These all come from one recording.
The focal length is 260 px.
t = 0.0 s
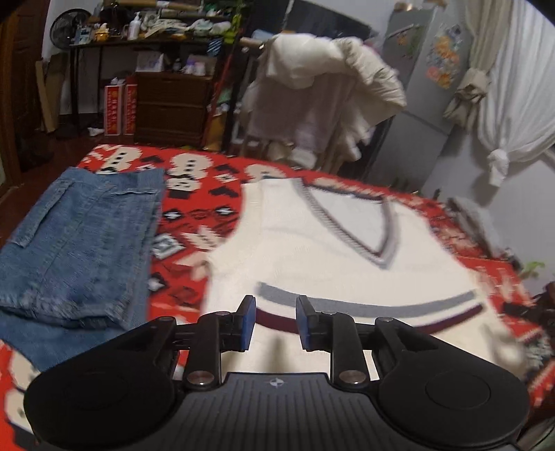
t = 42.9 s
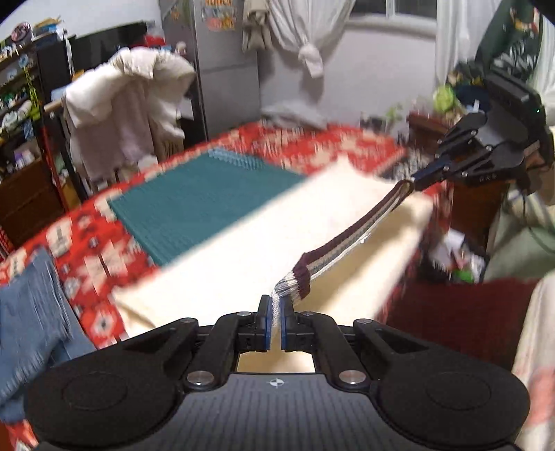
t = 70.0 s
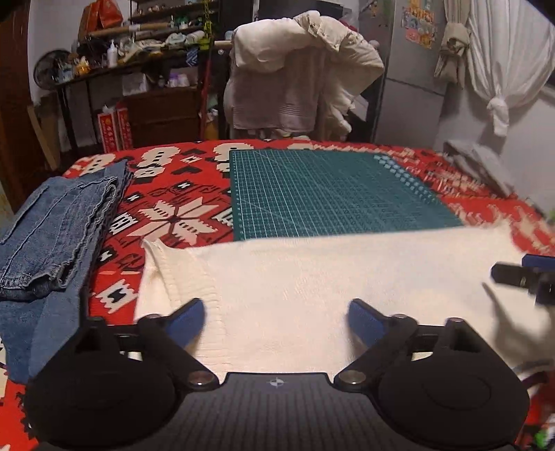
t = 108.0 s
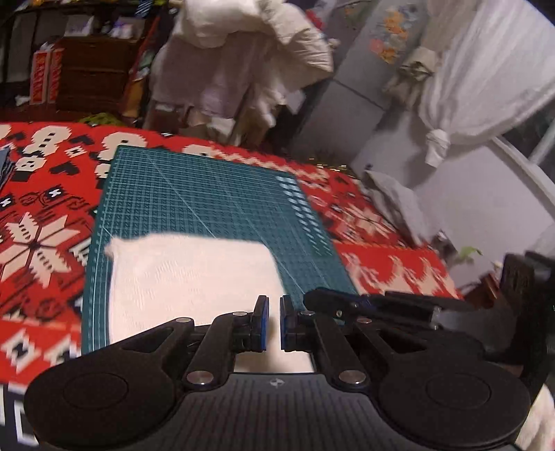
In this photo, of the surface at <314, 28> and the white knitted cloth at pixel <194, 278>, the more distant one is the surface at <314, 28>.
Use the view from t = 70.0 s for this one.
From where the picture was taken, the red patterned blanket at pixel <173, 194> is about 29.7 cm away.
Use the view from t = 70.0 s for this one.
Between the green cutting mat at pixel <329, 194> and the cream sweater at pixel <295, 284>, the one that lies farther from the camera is the green cutting mat.
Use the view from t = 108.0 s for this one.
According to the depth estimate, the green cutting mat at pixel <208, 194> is 31.9 cm from the camera.
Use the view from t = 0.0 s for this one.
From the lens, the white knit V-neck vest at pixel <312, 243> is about 30.5 cm away.
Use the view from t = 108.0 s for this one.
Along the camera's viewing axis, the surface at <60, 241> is 17.9 cm out.
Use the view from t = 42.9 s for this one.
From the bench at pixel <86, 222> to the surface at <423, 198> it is 61.3 cm.
